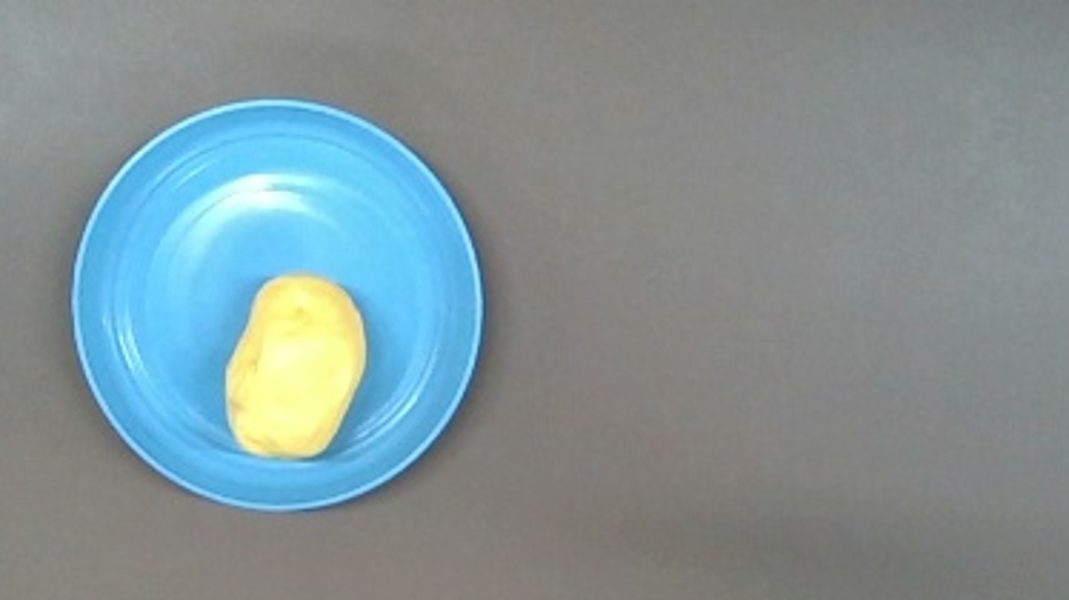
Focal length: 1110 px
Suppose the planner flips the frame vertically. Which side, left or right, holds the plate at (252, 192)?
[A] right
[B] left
[B]
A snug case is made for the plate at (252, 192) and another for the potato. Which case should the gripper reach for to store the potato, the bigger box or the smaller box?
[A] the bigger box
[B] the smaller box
[B]
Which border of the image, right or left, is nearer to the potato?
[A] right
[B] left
[B]
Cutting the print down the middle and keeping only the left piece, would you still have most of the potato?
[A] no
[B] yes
[B]
